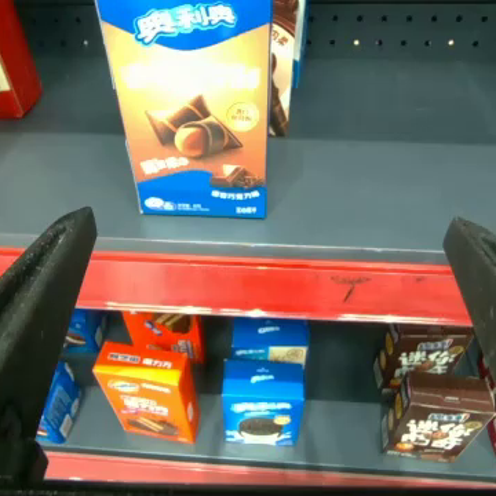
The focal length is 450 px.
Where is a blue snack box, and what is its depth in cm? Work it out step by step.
Position in the image: (64, 397)
Opposite edges: (50, 442), (71, 372)
Size in the image = √((71 - 50)² + (442 - 372)²) = 73 px
Real size ≈ 8.7 cm
Distance from the camera = focal length × real size / size in the image = 450 × 8.7 / 73 = 53.6 cm
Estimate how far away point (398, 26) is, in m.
0.460
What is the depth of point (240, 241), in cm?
27.0
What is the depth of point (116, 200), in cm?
30.2
